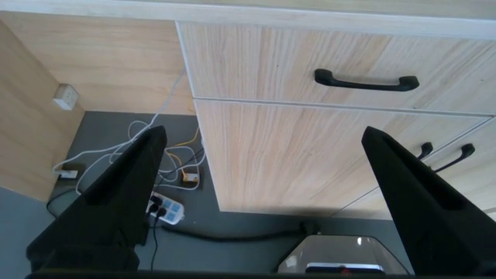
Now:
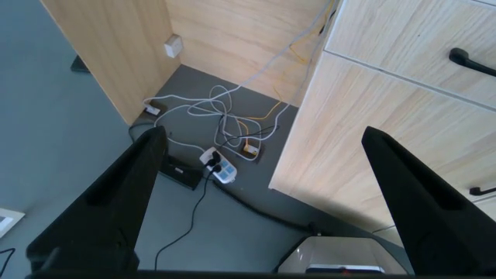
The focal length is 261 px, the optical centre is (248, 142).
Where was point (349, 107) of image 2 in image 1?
[250, 137]
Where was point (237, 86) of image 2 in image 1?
[154, 115]
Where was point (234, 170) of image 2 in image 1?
[180, 207]
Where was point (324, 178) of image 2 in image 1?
[265, 192]
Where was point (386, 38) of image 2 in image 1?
[247, 75]
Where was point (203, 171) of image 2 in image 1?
[148, 221]
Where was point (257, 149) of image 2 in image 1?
[197, 174]
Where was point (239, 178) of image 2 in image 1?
[189, 212]
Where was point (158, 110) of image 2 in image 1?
[75, 171]
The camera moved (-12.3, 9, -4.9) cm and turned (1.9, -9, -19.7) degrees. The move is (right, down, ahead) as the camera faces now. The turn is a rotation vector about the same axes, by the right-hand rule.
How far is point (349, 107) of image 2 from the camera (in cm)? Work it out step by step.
Match in image 1: (250, 137)
Lens distortion: small
Corrected for the turn = (250, 137) rotated by (-1.9, 9, 19.7) degrees = (291, 154)
Parallax in x = 291 - 349 = -58 px
Pixels from centre = 291 - 248 = 43 px
Depth = (focal length · move right - pixels from centre · move ahead) / parallax = (261 · (-12.3) - 43 · (-4.9)) / (-58) = (-3210.3 - (-210.7)) / (-58) = -2999.6 / (-58) = 51.7 cm
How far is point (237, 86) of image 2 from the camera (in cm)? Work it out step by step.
Match in image 1: (154, 115)
Lens distortion: small
Corrected for the turn = (154, 115) rotated by (-1.9, 9, 19.7) degrees = (210, 102)
Parallax in x = 210 - 237 = -27 px
Pixels from centre = 210 - 248 = -38 px
Depth = (focal length · move right - pixels from centre · move ahead) / parallax = (261 · (-12.3) - (-38) · (-4.9)) / (-27) = (-3210.3 - 186.2) / (-27) = -3396.5 / (-27) = 125.8 cm
